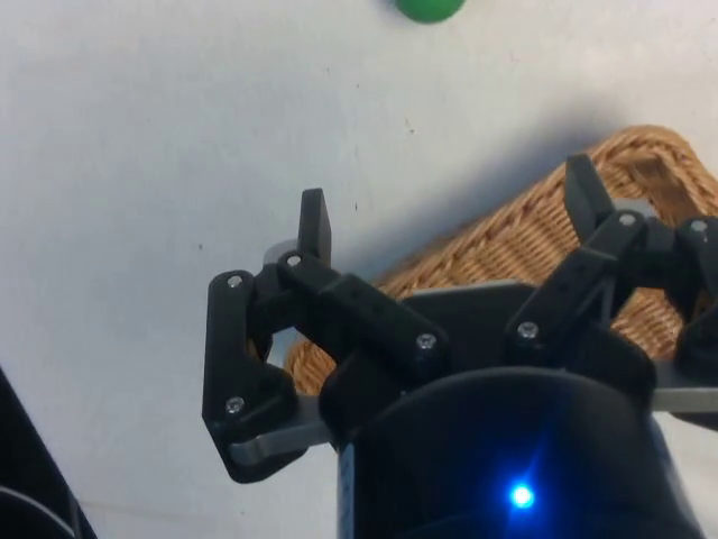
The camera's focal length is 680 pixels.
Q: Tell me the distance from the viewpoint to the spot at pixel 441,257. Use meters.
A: 0.42 meters
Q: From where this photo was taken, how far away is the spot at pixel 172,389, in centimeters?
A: 57 centimeters
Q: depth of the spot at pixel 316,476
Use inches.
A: 26 inches
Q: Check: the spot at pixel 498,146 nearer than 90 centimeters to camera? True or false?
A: true
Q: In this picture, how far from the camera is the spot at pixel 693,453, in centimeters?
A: 63 centimeters
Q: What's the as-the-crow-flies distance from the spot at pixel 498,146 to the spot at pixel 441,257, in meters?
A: 0.08 meters
